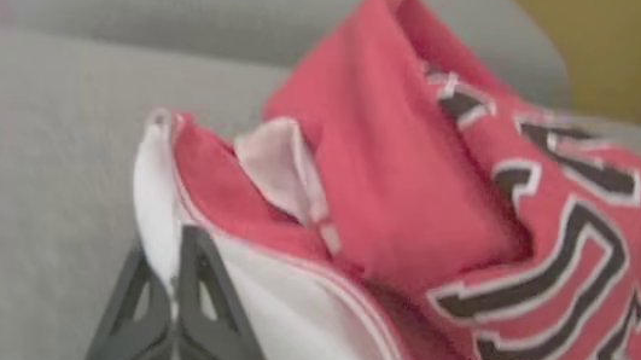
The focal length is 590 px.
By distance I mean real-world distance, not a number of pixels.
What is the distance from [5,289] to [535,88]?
60.9cm

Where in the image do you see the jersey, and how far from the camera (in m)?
(484, 220), 0.154 m

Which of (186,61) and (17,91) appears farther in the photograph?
(186,61)

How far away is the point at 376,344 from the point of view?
0.140 metres

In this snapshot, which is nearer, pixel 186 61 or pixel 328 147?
pixel 328 147

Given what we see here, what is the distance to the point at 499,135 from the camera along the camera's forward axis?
171mm

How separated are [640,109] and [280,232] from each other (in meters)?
0.667

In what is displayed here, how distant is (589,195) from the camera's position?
0.168 meters

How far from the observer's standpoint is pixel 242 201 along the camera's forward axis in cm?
16.0

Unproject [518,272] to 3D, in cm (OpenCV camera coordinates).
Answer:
(4.3, 2.1, 14.7)

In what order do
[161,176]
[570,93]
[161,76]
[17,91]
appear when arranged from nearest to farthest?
[161,176]
[17,91]
[161,76]
[570,93]

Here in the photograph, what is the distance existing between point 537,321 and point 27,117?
0.573 ft

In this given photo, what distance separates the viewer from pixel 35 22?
0.483 meters

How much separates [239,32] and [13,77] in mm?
269

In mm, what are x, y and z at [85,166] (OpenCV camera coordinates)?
(-81, -5, 195)

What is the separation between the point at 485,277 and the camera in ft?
0.486

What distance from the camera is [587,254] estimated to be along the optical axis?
15.3cm

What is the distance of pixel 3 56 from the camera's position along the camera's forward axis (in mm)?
235
